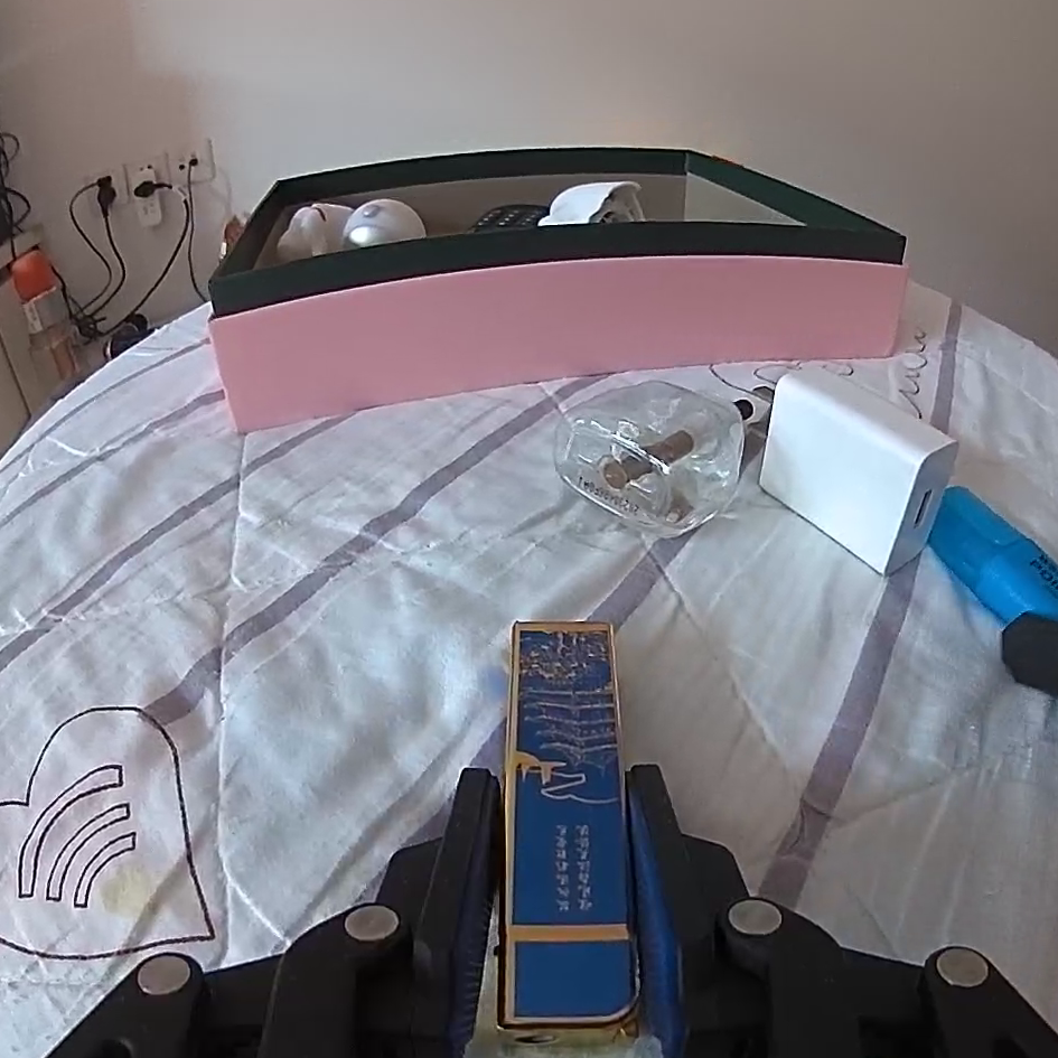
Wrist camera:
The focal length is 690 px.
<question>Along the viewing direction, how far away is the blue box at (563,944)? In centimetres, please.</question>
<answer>8.9 centimetres from the camera.</answer>
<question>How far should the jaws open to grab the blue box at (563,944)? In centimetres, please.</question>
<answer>Around 1.9 centimetres across.</answer>
